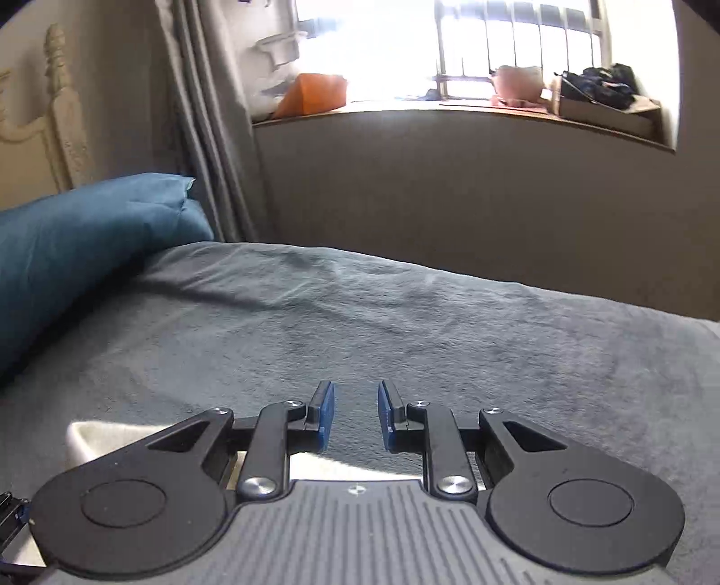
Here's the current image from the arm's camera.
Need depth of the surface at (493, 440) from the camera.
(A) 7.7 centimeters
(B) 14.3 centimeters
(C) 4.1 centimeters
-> A
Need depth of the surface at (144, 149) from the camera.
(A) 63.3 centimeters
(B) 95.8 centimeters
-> B
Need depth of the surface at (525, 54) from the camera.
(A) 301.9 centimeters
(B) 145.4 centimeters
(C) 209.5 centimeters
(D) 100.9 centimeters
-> D
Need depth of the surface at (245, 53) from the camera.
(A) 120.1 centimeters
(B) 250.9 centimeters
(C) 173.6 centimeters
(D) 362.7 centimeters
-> A
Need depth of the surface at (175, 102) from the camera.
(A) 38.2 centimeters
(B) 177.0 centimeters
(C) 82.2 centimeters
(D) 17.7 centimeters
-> C
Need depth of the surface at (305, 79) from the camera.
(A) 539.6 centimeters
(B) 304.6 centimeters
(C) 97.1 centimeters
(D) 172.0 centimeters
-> C
